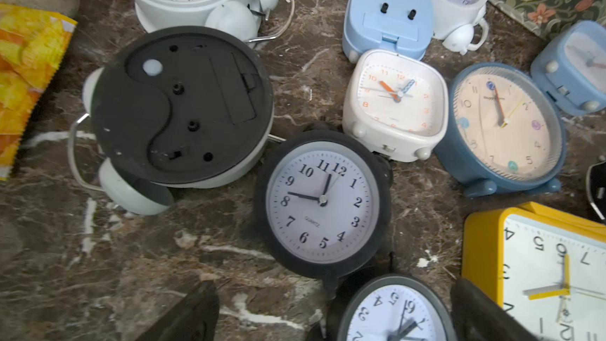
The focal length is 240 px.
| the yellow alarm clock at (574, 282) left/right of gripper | right |
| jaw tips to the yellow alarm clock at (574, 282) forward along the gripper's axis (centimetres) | 7.0 |
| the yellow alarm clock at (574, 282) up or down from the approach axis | down |
